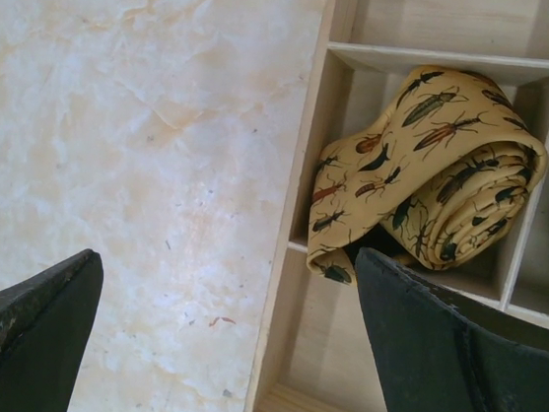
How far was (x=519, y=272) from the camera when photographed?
243 mm

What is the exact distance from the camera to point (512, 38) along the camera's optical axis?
9.27 inches

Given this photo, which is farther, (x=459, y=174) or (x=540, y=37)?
(x=540, y=37)

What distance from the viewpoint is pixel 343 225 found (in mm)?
210

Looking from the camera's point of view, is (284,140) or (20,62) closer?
(284,140)

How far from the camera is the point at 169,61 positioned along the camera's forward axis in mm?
311

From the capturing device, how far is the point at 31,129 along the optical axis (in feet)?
1.195

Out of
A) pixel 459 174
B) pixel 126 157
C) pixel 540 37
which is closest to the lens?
pixel 459 174

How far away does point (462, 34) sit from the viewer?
243 mm

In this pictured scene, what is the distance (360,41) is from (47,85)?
0.266m

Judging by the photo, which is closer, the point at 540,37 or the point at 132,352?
the point at 540,37

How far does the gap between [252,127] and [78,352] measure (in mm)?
201

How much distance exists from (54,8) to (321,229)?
306 millimetres

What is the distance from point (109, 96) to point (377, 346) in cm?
29.0

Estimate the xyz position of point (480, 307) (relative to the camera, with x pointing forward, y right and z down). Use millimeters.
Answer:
(99, 46, 23)

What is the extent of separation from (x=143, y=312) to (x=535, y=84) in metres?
0.301

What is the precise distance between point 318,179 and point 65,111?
0.239 metres

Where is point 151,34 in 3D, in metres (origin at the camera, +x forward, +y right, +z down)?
(0.314, -0.094, -0.130)

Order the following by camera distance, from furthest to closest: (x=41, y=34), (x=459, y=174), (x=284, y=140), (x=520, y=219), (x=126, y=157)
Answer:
1. (x=41, y=34)
2. (x=126, y=157)
3. (x=284, y=140)
4. (x=520, y=219)
5. (x=459, y=174)

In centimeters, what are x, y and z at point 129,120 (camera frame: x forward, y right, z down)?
(32.7, -11.5, -6.7)

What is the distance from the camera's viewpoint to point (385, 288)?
4.92 inches

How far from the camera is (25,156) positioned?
1.211ft

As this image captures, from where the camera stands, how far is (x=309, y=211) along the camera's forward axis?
23.6 cm
